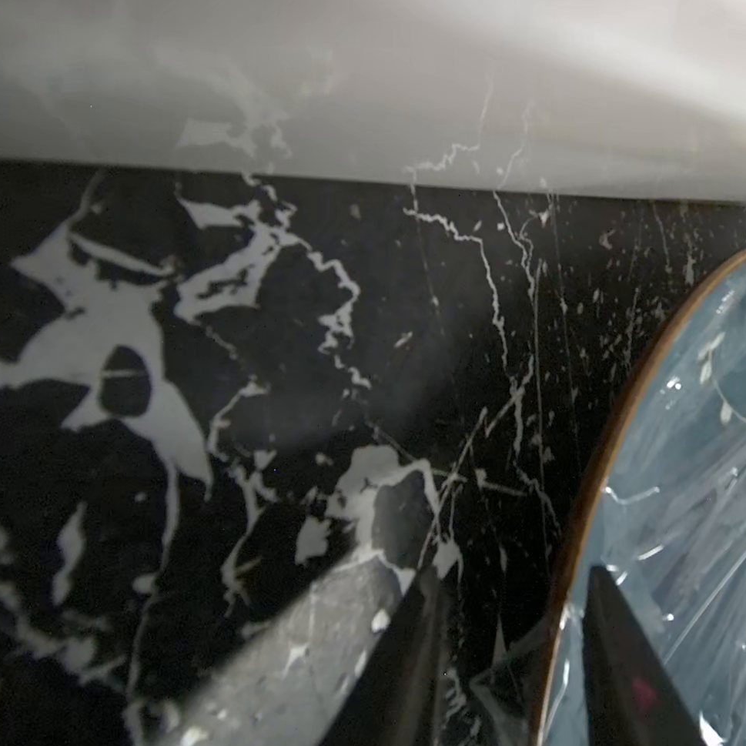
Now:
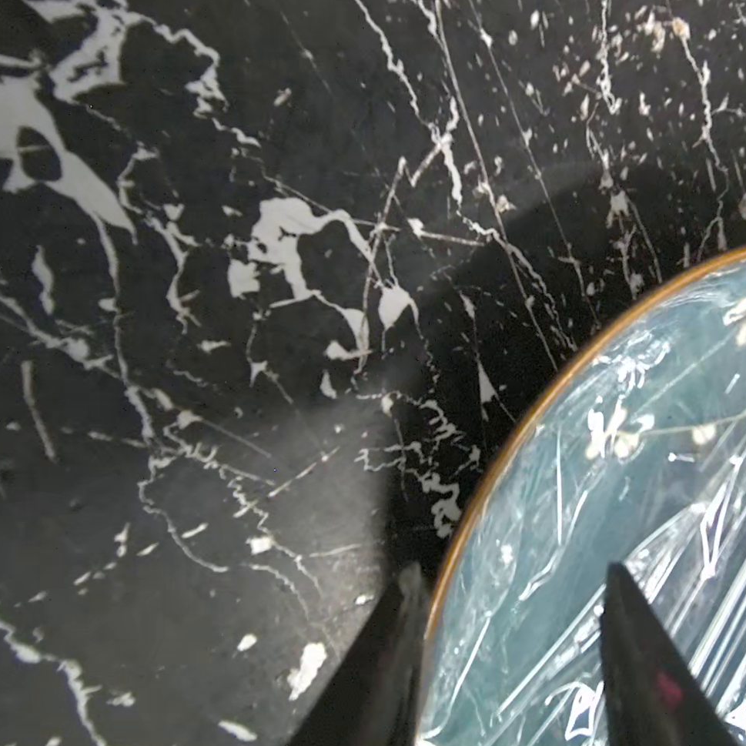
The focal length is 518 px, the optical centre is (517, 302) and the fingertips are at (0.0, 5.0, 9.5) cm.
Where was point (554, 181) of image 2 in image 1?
[584, 436]
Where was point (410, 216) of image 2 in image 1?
[478, 466]
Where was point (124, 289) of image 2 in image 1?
[173, 560]
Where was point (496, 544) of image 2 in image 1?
out of view
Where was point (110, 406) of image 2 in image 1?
[94, 738]
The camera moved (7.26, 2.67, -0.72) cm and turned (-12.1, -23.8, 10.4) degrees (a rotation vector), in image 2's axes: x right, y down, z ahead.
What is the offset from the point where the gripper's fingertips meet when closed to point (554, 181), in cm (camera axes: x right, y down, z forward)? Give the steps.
In image 1: (584, 436)
Lens distortion: small
Corrected for the turn = (584, 436) rotated by (12.1, 23.8, -10.4) degrees = (841, 298)
Shift in x = 841 − 554 = 287 px
Pixels from centre = 841 − 517 = 324 px
Depth = (focal length × move right − pixels from centre × move ahead) ÷ shift = (518 × 7.26 − 324 × (-0.72)) ÷ 287 = (3760.68 − (-233.28)) ÷ 287 = 3993.96 ÷ 287 = 13.9 cm
Right of the camera = (x − centre x) × depth ÷ focal length = (554 − 517) × 13.9 ÷ 518 = 1.0 cm
Down from the camera = (y − centre y) × depth ÷ focal length = (181 − 302) × 13.9 ÷ 518 = -3.2 cm
Offset = (right, down, depth) − fingertips = (1.0, -3.2, 13.9) − (0.0, 5.0, 9.5) = (1.0, -8.2, 4.4) cm
Between the fingers? no
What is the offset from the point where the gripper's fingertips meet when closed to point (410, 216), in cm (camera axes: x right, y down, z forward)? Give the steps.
In image 1: (478, 466)
Lens distortion: small
Corrected for the turn = (478, 466) rotated by (12.1, 23.8, -10.4) degrees = (719, 342)
Shift in x = 719 − 410 = 309 px
Pixels from centre = 719 − 517 = 202 px
Depth = (focal length × move right − pixels from centre × move ahead) ÷ shift = (518 × 7.26 − 202 × (-0.72)) ÷ 309 = (3760.68 − (-145.44)) ÷ 309 = 3906.12 ÷ 309 = 12.6 cm
Right of the camera = (x − centre x) × depth ÷ focal length = (410 − 517) × 12.6 ÷ 518 = -2.6 cm
Down from the camera = (y − centre y) × depth ÷ focal length = (216 − 302) × 12.6 ÷ 518 = -2.1 cm
Offset = (right, down, depth) − fingertips = (-2.6, -2.1, 12.6) − (0.0, 5.0, 9.5) = (-2.6, -7.1, 3.1) cm
Between the fingers? no
